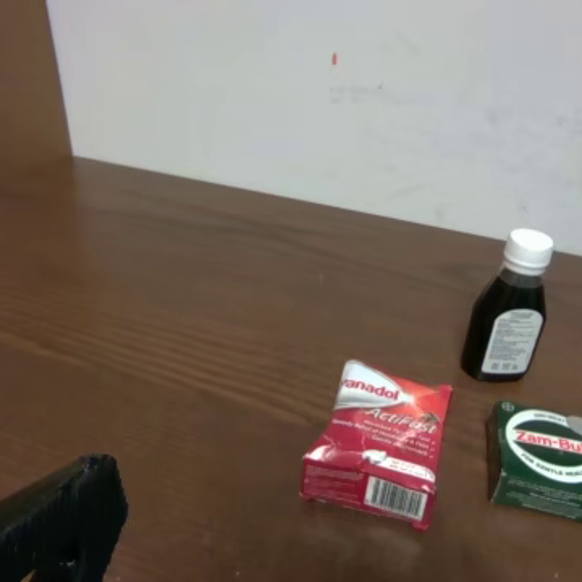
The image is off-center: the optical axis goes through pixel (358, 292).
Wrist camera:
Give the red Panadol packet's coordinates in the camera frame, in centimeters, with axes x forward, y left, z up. (26.7, -0.6, -8.5)
